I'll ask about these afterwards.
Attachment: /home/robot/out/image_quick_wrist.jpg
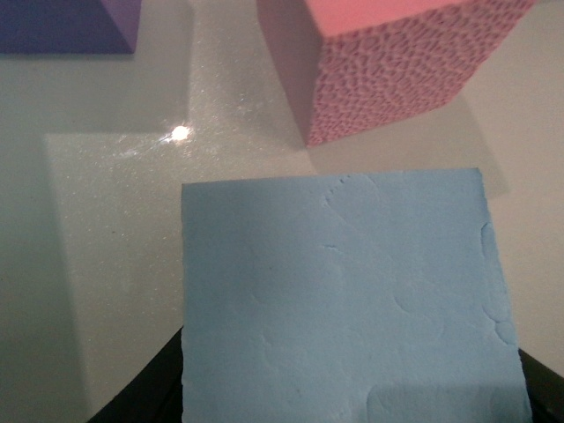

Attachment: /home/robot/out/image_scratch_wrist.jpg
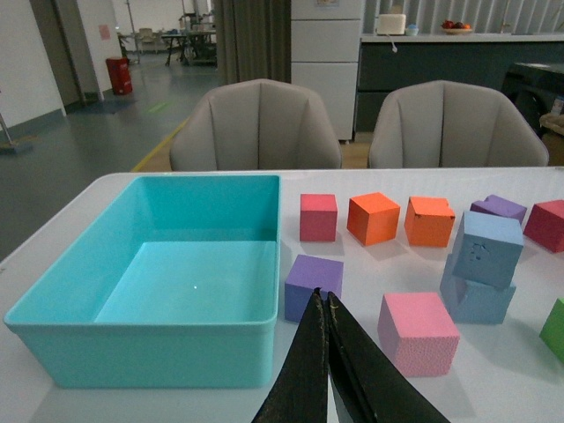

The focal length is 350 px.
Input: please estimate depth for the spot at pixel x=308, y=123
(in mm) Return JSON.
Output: {"answer_mm": 989}
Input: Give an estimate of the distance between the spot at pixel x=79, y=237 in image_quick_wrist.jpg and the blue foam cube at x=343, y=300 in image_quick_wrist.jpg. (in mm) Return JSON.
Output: {"answer_mm": 109}
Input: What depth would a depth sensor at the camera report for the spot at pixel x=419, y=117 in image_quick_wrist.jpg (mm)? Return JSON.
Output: {"answer_mm": 143}
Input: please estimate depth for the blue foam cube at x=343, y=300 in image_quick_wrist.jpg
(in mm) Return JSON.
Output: {"answer_mm": 64}
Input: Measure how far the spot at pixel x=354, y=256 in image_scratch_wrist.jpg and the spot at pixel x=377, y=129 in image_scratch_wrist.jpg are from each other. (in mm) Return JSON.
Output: {"answer_mm": 564}
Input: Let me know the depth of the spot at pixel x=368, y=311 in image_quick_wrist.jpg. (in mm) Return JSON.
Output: {"answer_mm": 63}
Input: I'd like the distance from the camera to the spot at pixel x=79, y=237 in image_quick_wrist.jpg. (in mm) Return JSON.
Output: {"answer_mm": 130}
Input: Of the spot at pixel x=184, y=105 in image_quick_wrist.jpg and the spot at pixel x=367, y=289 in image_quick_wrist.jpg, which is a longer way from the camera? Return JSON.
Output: {"answer": "spot at pixel x=184, y=105 in image_quick_wrist.jpg"}
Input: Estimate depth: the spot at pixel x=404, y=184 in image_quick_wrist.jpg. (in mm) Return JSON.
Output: {"answer_mm": 69}
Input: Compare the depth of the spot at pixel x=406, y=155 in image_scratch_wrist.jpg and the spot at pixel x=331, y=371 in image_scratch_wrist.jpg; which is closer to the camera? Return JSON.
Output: {"answer": "spot at pixel x=331, y=371 in image_scratch_wrist.jpg"}
